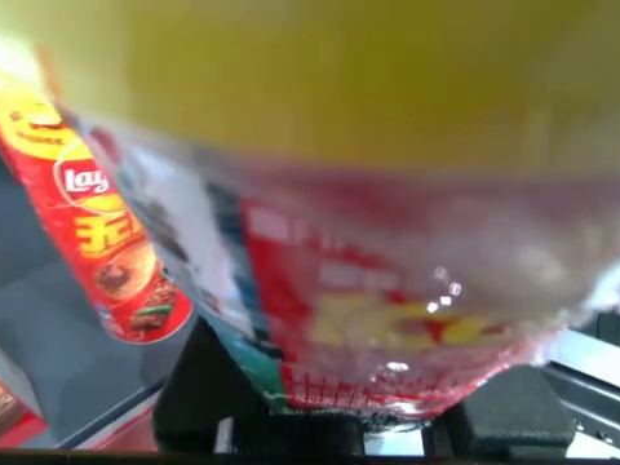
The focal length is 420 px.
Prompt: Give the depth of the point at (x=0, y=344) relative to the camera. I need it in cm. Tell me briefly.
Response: 28.1 centimetres.

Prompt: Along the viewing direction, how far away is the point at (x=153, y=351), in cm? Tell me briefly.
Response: Maybe 29.3 centimetres.

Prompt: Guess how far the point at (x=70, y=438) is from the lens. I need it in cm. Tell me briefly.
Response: Roughly 24.8 centimetres.

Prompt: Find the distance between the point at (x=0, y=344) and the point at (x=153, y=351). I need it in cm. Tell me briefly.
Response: Around 10.3 centimetres.

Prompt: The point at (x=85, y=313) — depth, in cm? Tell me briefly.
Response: Maybe 30.6 centimetres.

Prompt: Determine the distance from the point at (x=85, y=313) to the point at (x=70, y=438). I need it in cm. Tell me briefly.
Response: That's roughly 9.0 centimetres.

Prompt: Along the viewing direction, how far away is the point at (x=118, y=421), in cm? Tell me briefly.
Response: Its depth is about 26.0 centimetres.

